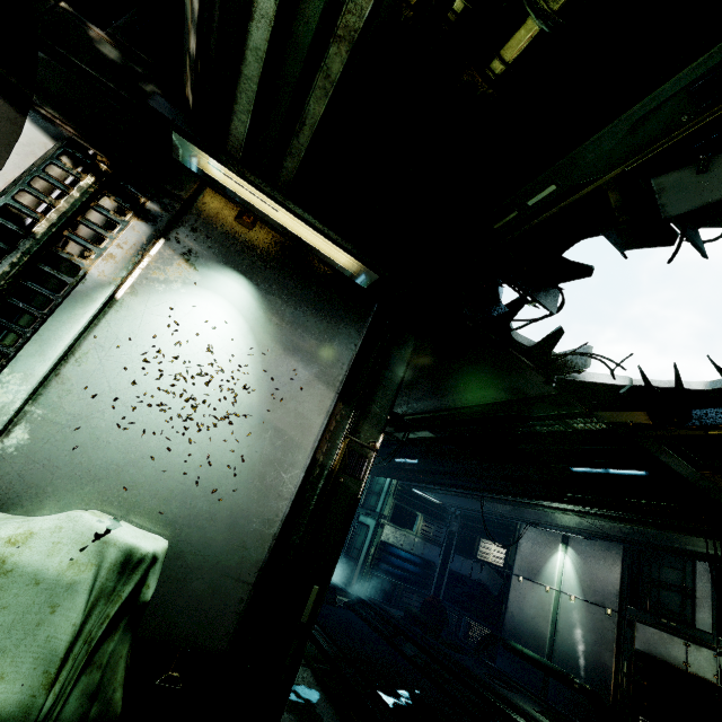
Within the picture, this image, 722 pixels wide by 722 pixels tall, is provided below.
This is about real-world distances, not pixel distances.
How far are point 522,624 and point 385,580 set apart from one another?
16.2 feet

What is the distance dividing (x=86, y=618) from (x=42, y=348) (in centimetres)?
142

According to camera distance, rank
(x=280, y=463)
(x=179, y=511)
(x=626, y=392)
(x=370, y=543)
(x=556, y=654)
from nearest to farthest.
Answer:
(x=179, y=511)
(x=280, y=463)
(x=626, y=392)
(x=556, y=654)
(x=370, y=543)

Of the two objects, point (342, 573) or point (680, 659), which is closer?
point (680, 659)

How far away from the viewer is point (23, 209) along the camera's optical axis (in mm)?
2109

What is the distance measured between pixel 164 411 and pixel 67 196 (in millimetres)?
1464

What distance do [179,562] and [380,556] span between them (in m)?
13.7

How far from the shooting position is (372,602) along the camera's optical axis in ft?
42.5

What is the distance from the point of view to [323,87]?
178cm

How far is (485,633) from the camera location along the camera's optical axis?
12.2 meters

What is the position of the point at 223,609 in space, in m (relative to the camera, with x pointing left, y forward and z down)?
(0.82, 2.15, 1.48)

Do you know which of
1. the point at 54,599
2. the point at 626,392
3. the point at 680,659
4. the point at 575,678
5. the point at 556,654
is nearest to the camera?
the point at 54,599

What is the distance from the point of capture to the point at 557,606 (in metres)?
10.7

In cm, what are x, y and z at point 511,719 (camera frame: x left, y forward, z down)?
(-299, 718, 712)

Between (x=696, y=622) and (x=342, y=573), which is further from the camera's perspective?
(x=342, y=573)

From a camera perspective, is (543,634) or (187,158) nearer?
(187,158)

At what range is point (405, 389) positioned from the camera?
6.14 meters

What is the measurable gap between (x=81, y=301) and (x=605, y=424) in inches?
215

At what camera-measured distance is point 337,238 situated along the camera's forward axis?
2.63 m

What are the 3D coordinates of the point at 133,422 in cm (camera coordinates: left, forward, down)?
(129, 204, 35)

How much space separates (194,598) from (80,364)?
1.50 meters

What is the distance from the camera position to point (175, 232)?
2477mm

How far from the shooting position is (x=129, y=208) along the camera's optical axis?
2375 millimetres
